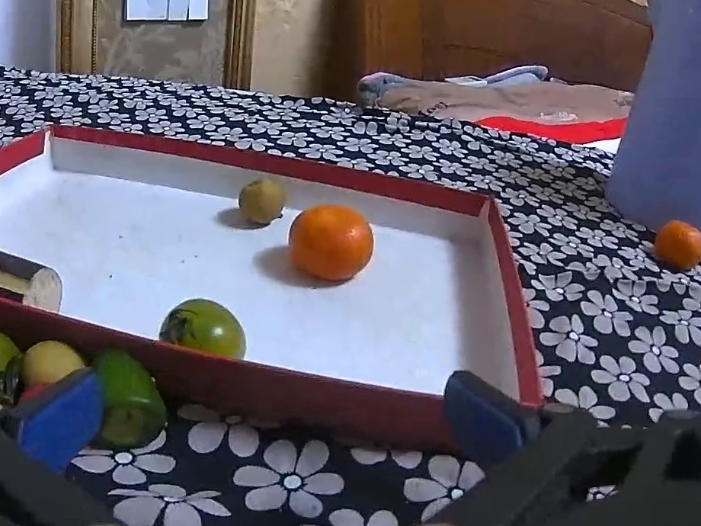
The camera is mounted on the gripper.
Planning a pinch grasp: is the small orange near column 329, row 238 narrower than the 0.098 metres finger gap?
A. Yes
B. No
A.
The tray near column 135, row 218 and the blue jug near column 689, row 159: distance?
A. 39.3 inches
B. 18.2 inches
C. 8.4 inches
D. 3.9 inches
B.
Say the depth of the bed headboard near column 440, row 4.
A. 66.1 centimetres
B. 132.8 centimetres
B.
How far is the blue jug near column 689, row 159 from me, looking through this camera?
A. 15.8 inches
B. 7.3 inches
A.
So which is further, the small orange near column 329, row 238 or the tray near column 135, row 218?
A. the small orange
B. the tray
B.
